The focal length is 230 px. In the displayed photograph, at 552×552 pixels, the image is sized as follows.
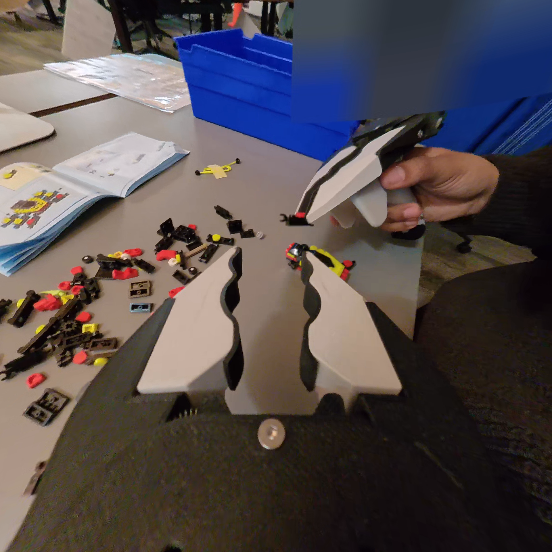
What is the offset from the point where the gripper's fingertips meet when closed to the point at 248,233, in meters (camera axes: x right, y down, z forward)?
(-0.031, -0.034, 0.108)

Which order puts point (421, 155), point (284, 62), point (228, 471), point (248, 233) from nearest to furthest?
1. point (228, 471)
2. point (421, 155)
3. point (248, 233)
4. point (284, 62)

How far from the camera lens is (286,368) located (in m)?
0.183

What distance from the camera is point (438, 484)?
0.043 meters

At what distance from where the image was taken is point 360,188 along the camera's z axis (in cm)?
16.9

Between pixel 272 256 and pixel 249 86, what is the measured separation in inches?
11.13

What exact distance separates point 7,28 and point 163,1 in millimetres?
2500

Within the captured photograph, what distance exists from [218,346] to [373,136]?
22.5 cm

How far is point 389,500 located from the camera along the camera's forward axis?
41 mm

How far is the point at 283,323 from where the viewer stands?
207mm

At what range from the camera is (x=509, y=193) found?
213 mm

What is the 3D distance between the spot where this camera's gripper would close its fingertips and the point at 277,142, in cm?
33.1

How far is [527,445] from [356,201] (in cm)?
17.0

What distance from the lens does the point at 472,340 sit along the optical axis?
175 mm

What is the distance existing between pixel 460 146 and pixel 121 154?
1.156m

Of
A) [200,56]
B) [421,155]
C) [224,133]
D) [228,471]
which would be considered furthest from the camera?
[224,133]

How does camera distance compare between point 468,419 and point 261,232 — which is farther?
point 261,232

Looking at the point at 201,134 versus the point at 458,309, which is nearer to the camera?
the point at 458,309

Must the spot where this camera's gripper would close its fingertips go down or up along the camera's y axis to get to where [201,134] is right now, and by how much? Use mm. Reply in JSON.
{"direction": "up", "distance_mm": 225}

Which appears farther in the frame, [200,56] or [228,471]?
[200,56]

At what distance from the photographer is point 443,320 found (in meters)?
0.209

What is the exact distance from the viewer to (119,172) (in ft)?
0.946

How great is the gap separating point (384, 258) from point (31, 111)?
56.2cm

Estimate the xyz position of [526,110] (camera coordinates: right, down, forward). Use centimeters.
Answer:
(81.2, -53.7, 75.0)

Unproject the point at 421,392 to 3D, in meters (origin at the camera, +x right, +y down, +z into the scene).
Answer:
(0.039, 0.031, 0.062)

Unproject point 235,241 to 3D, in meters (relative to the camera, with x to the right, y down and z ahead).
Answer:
(-0.045, -0.039, 0.258)

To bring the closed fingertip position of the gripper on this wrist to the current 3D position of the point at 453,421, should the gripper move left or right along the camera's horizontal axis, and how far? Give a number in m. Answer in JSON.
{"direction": "right", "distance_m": 0.043}
